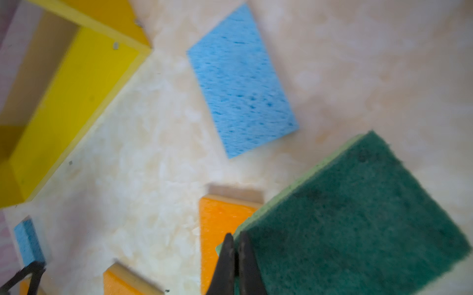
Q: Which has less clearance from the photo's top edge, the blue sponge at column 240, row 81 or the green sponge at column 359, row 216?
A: the blue sponge
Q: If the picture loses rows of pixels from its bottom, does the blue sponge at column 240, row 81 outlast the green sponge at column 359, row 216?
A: yes
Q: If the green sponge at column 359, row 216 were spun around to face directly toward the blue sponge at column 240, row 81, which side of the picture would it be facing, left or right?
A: left
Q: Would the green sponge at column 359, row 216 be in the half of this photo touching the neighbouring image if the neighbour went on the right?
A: yes
